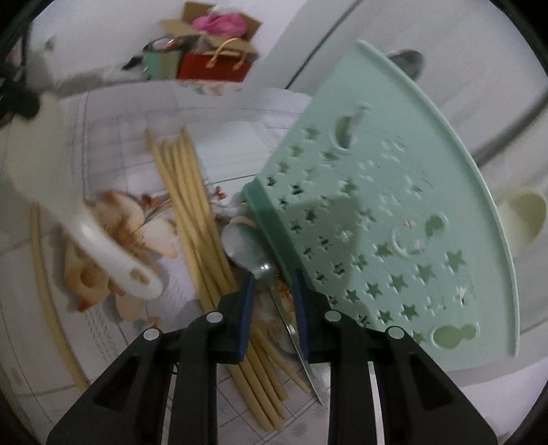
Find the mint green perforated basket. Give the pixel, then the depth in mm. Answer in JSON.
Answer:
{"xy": [393, 223], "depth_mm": 87}

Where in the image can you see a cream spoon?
[523,216]

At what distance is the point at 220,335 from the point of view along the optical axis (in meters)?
0.07

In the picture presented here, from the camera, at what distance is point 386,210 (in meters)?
0.09

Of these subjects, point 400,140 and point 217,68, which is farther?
point 217,68

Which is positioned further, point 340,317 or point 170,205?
point 170,205

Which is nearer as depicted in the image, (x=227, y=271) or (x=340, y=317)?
(x=340, y=317)

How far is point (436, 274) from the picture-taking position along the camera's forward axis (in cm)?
7.3

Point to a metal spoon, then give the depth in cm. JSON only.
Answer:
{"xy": [240, 242], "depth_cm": 15.3}

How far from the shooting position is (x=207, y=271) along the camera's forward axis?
0.13 metres

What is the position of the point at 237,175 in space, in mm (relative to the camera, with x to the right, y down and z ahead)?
(-30, -45, 181)

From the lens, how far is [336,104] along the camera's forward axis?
3.66 inches

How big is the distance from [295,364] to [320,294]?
0.255 feet

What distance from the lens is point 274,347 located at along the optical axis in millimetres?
130

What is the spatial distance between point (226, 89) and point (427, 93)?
96.3cm

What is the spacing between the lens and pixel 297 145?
0.12 m

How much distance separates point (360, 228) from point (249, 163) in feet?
0.42

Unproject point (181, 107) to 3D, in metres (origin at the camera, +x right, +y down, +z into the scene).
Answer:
(-0.095, -0.126, 0.184)

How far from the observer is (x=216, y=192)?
0.16m

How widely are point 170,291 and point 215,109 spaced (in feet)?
0.64
